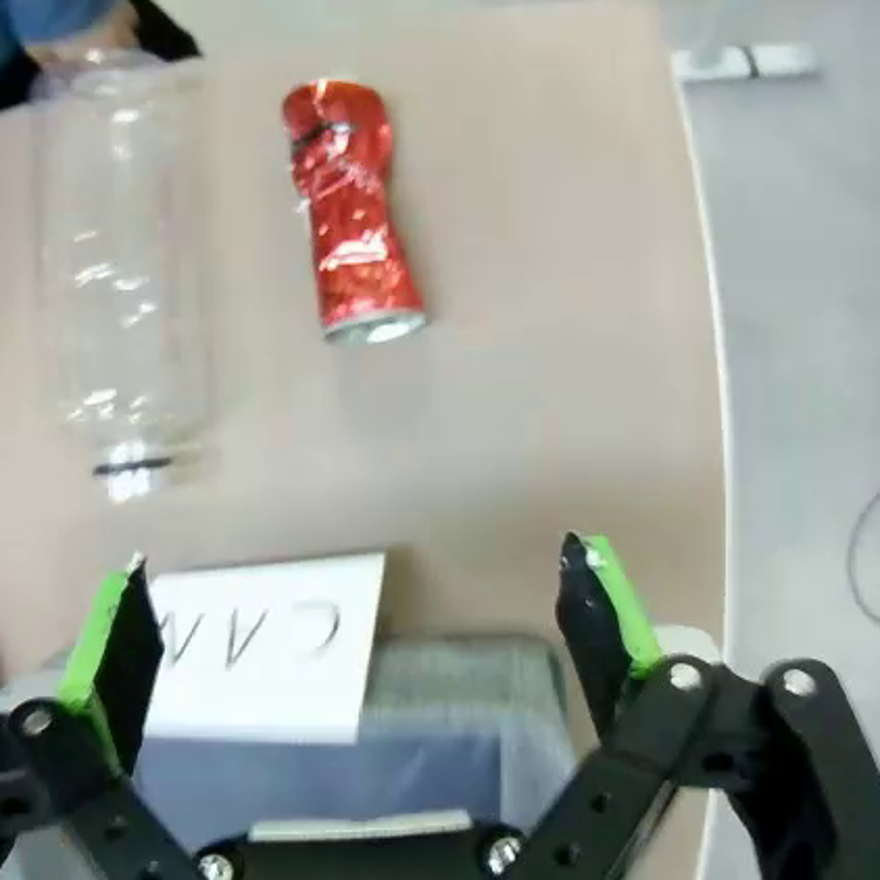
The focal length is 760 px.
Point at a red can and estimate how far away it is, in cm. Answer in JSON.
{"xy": [353, 207], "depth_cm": 35.4}
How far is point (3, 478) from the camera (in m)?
0.417
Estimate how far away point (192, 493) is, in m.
0.390
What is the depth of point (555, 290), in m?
0.360
